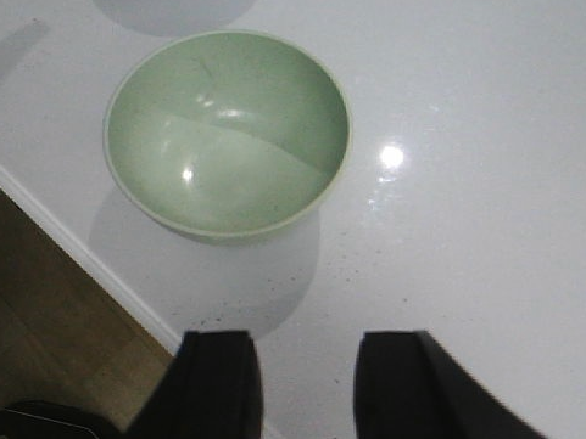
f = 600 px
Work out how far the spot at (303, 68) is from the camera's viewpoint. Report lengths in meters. 0.348 m.
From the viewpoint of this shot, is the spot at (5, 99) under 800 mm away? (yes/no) Yes.
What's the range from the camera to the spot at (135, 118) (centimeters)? 34.2 cm.
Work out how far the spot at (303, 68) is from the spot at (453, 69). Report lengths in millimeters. 132 mm.
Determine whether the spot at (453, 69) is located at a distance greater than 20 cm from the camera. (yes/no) Yes.
